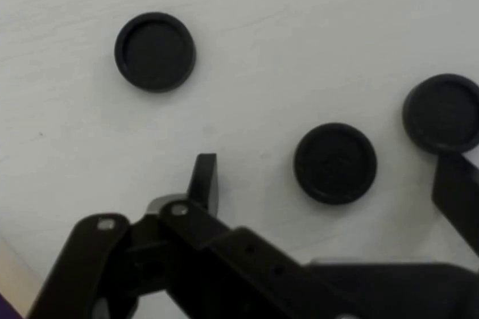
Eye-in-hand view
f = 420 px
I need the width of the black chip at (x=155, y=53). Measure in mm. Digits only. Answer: 31
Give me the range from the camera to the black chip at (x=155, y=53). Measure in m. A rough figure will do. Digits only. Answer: 0.16
